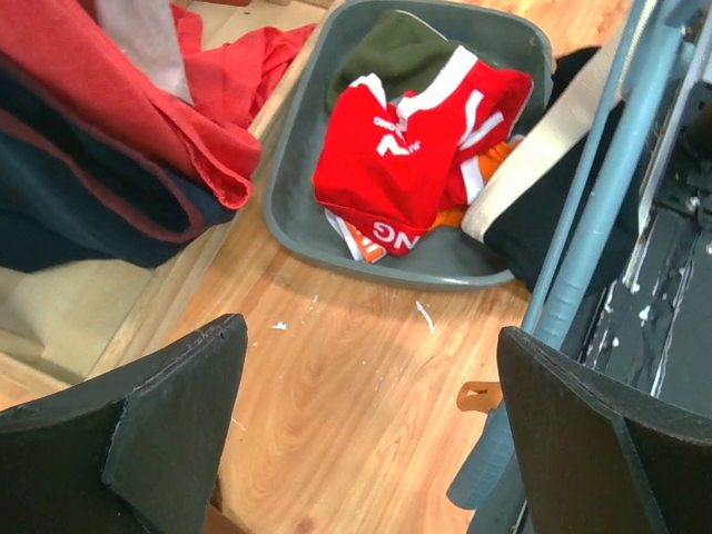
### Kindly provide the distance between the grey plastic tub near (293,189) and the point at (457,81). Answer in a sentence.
My estimate is 192 millimeters.

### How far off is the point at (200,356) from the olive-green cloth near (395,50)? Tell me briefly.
About 479 millimeters apart.

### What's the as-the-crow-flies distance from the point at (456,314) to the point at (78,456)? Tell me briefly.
Best guess: 413 millimeters.

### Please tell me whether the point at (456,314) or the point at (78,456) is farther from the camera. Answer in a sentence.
The point at (456,314) is more distant.

